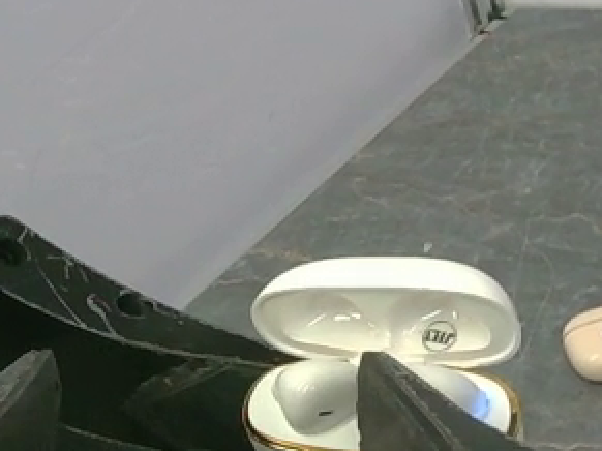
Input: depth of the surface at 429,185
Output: The surface at 429,185 is at a depth of 672 mm.
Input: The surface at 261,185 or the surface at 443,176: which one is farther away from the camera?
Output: Of the surface at 261,185 and the surface at 443,176, the camera is farther from the surface at 261,185.
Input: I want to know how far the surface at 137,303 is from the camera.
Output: From the lens, the surface at 137,303 is about 196 mm away.
